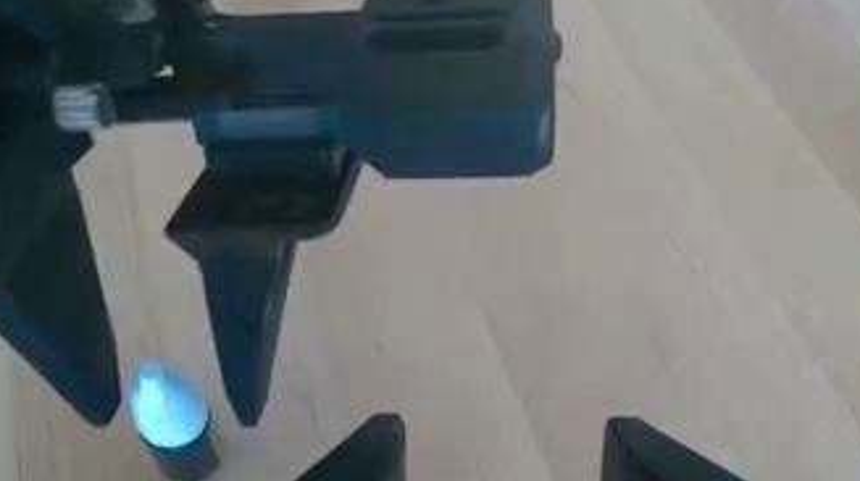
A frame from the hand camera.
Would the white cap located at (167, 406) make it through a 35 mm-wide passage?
Yep.
